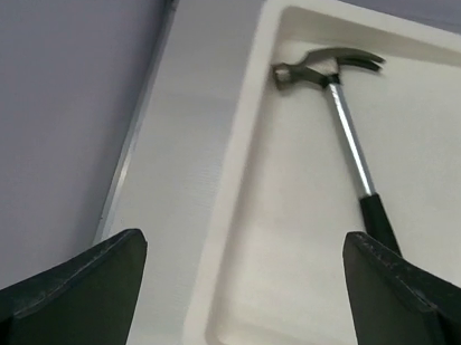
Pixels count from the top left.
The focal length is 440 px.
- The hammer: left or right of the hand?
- Right
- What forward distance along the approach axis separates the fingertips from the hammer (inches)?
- ~7.5 inches
